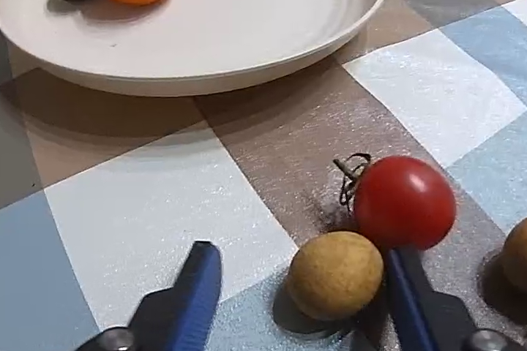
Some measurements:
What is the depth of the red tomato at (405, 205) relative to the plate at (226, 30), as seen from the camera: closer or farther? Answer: closer
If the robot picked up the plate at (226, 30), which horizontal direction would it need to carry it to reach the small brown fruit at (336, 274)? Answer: right
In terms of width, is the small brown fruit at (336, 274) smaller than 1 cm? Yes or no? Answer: no
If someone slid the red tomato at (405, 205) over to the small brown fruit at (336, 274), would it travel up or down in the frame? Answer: down
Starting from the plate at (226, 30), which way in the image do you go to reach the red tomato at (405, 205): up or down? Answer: down
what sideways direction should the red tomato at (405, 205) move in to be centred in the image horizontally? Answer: left
